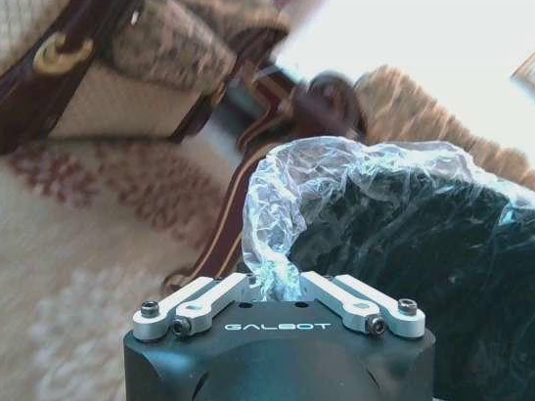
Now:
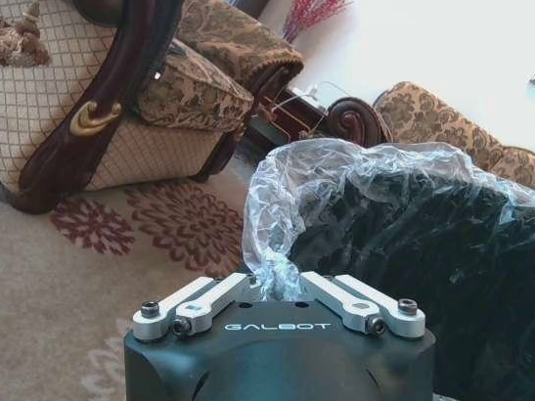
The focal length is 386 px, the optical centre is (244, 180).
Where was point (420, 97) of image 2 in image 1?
[400, 82]
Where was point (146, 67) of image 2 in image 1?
[122, 6]
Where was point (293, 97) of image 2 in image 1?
[276, 67]
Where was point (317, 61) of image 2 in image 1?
[303, 34]
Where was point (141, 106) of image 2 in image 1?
[114, 50]
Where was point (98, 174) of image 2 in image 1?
[64, 120]
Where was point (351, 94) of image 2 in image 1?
[334, 72]
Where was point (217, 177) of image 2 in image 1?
[192, 141]
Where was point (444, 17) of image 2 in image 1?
[433, 2]
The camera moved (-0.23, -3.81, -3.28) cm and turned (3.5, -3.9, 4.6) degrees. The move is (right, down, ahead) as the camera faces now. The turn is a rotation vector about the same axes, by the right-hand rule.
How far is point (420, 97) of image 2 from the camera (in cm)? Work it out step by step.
Same point in image 1: (400, 82)
Lens distortion: small
Corrected for the turn = (400, 82) rotated by (-3.5, 3.9, -4.6) degrees = (421, 91)
Disparity in y = 91 - 97 = -6 px, too small to triangulate
Estimated depth: about 235.4 cm
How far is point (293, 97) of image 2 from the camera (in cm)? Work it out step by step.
Same point in image 1: (276, 67)
Lens distortion: small
Corrected for the turn = (276, 67) rotated by (-3.5, 3.9, -4.6) degrees = (294, 88)
Disparity in y = 88 - 97 = -9 px, too small to triangulate
Estimated depth: about 206.8 cm
